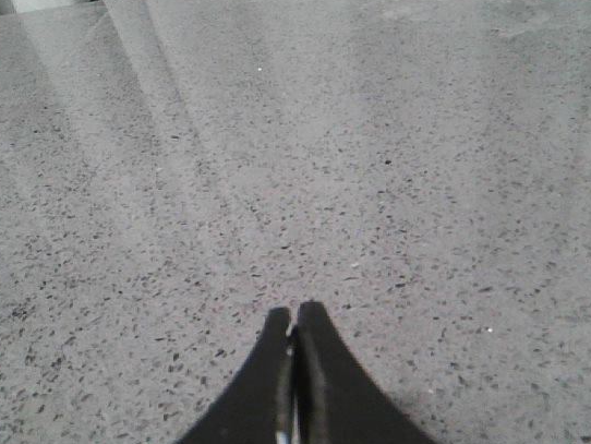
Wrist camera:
What distance separates the point at (43, 421) from the camera?
(a) 29 cm
(b) 17 cm
(c) 48 cm
Answer: (b)
Let me know whether the point at (12, 282) is farther from the camera than 16 cm.
(a) Yes
(b) No
Answer: (a)
How far does the point at (306, 231) lie from the point of view of this shot?
(a) 50 cm
(b) 22 cm
(c) 74 cm
(d) 33 cm
Answer: (b)
How far would I have to move to get from the point at (43, 421) to the point at (12, 282) in a straight line?
(a) 11 cm
(b) 8 cm
Answer: (b)
Say how far the point at (154, 178) is from the point at (56, 411).
(a) 7 cm
(b) 13 cm
(c) 25 cm
Answer: (b)
Is the point at (56, 411) more remote from the camera than the point at (181, 167)?
(a) No
(b) Yes
Answer: (a)
